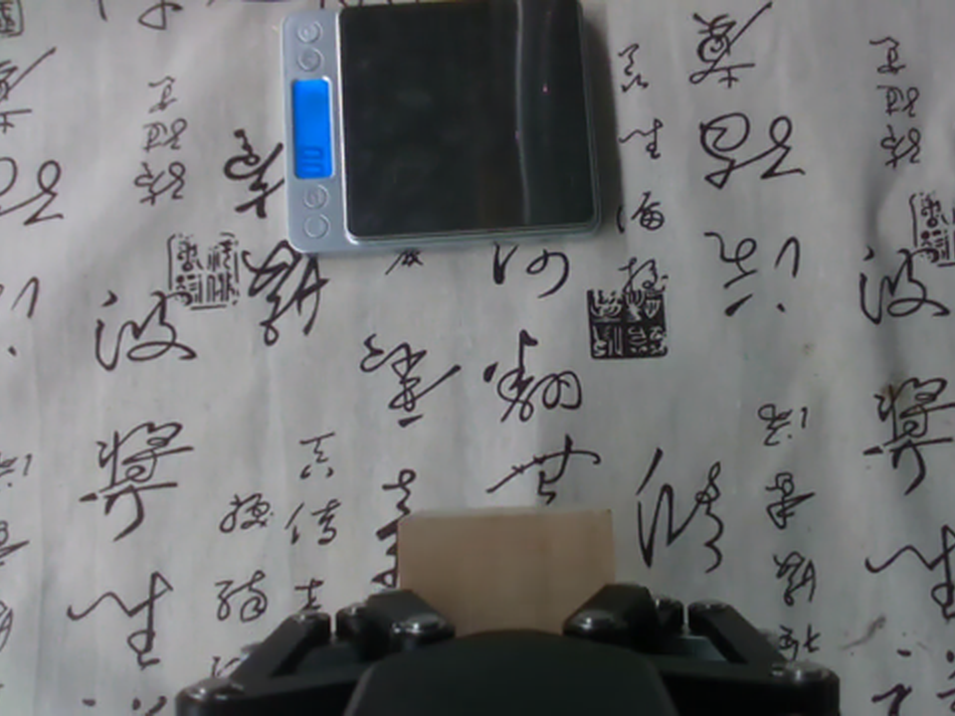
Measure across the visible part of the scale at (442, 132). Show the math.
Physical span ≈ 12.1 cm
Edge pixels: (288, 133), (590, 113)
Apparent span = sqrt((590 - 288)^2 + (133 - 113)^2) = 303 px
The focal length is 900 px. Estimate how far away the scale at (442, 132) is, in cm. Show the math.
Distance from the camera = focal length * physical span / apparent span = 900 * 12.1 / 303 = 35.9 cm
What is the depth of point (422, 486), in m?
0.345
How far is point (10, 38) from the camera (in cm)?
37.6
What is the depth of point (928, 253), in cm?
36.0
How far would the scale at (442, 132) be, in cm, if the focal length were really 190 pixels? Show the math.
Distance from the camera = focal length * physical span / apparent span = 190 * 12.1 / 303 = 7.6 cm
